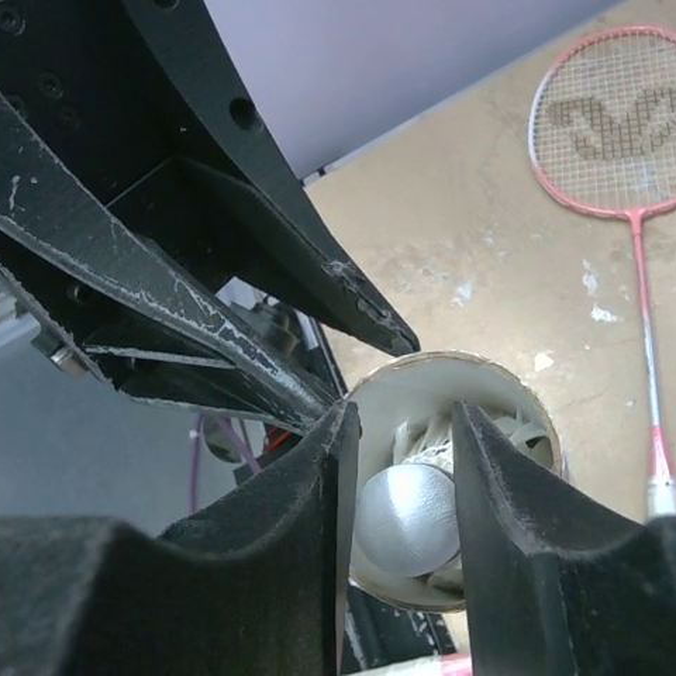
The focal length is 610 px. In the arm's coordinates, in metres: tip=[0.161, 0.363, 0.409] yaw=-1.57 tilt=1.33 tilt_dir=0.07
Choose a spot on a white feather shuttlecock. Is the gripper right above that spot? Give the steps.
White feather shuttlecock: pixel (409, 516)
Going straight down, the gripper lands at: (425, 430)
Error right in the picture ≈ 0.000 m
Error up in the picture ≈ -0.025 m
Picture right, in the arm's axes = (cos(yaw), sin(yaw)) = (cos(-1.57), sin(-1.57)) = (0.001, -1.000)
Picture up, in the arm's axes = (-sin(yaw), cos(yaw)) = (1.000, 0.001)
Move = error right * picture right + error up * picture up = 0.000 * (0.001, -1.000) + (-0.025) * (1.000, 0.001) = (-0.025, 0.000) m
New position = tip + move = (0.161, 0.363) + (-0.025, 0.000) = (0.136, 0.363) m
Distance to move = sqrt((-0.025)^2 + 0.000^2) = 0.025 m
Lined up (within 0.02 m)? 0.025 >= 0.02, so no
